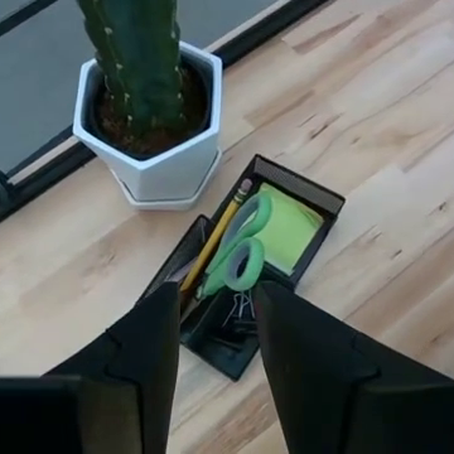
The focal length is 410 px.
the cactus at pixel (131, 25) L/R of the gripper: Left.
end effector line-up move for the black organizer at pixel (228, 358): 0.03 m right / 0.20 m down.
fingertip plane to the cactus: 0.20 m.
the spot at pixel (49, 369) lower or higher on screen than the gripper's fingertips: Lower.
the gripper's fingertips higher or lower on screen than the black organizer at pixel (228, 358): Higher.
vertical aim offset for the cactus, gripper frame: 0.09 m up.
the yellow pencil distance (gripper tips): 0.26 m.
